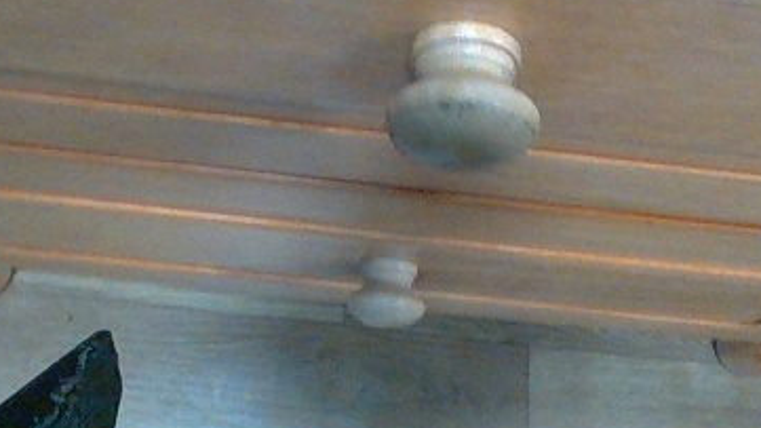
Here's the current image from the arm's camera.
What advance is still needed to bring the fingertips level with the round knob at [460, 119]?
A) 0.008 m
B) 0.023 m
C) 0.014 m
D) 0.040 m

D)

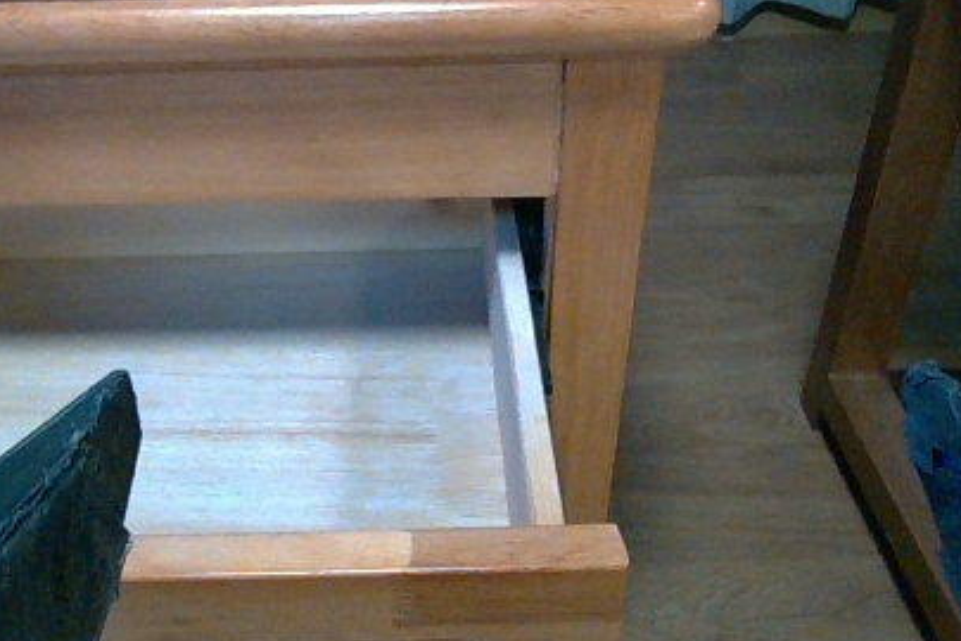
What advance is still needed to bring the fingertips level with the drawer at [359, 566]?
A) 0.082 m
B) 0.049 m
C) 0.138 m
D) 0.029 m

A)

